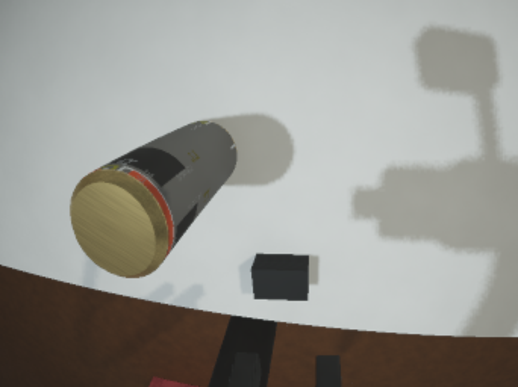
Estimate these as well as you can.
Are my fingertips within 9 in of the block?

yes

what's the side-to-side gap from the fingers to the can
A rough figure will do.

Relative to the jaws, the side-to-side position of the can is 2 in left.

In the gripper's own frame, where vertically is the can compared with the gripper's line of pointing? A rough figure will do.

In the wrist camera image, the vertical offset of the can from the gripper's pointing line is 2 in up.

